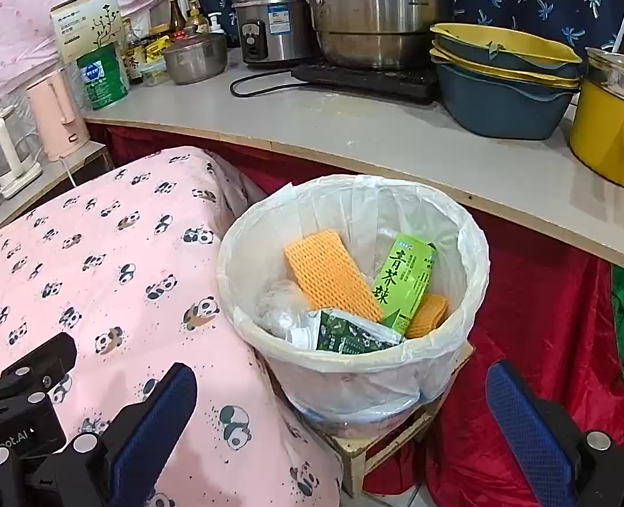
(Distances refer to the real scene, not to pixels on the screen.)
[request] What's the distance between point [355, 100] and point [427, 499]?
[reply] 94.1 cm
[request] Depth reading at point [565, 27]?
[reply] Approximately 47.8 cm.
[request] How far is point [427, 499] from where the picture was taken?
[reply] That's 73.6 cm.
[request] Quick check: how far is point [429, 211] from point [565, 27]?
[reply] Looks like 56.9 cm.
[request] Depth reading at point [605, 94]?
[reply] It's roughly 30.7 cm from the lens.
